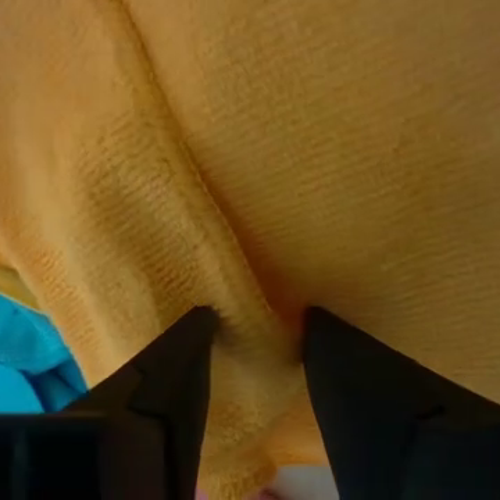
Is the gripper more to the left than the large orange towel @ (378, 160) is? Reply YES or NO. YES
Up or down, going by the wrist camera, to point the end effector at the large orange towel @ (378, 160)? Up
